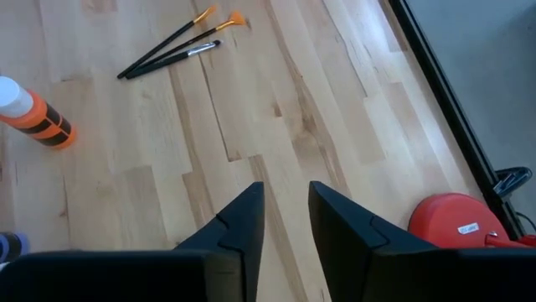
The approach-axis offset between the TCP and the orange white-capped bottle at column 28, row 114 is 12.9 cm.
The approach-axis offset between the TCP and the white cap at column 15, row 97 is 11.7 cm.
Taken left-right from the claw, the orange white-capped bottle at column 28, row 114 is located 21.3 cm left.
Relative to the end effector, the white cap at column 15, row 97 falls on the left.
